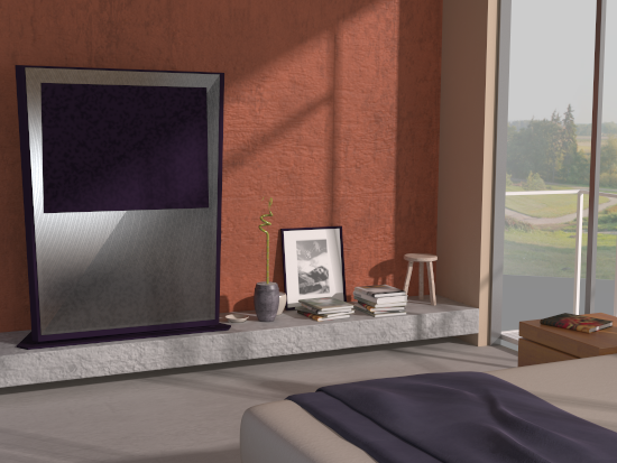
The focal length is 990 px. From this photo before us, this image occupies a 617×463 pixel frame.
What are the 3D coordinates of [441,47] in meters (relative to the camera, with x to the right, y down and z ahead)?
(0.97, -1.35, 7.20)

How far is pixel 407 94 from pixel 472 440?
4258 millimetres

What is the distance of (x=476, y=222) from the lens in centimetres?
690

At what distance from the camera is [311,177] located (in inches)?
271

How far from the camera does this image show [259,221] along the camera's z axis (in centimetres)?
677

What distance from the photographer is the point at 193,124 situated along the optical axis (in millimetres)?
6072

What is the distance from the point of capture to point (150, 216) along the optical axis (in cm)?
600

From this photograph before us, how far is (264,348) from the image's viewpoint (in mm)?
6262

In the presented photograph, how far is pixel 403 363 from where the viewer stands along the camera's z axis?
6492 mm

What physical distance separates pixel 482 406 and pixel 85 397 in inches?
114

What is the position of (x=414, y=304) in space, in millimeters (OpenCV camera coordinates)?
(753, 517, 7050)

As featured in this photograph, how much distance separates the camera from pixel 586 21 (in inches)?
885

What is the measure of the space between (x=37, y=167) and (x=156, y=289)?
99 cm

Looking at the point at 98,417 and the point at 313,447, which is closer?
the point at 313,447

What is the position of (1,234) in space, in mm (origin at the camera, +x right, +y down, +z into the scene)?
(-1811, 15, 6096)

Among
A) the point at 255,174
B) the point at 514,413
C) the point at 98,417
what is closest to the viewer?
the point at 514,413

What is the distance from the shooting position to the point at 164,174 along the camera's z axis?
6.01 metres

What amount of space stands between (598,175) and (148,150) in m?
2.71

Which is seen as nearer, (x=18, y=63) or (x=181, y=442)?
(x=181, y=442)

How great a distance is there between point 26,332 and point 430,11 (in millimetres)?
3509

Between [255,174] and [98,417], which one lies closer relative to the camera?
[98,417]

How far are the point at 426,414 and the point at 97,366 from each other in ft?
9.32

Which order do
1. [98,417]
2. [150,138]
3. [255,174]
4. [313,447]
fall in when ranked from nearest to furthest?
[313,447] → [98,417] → [150,138] → [255,174]
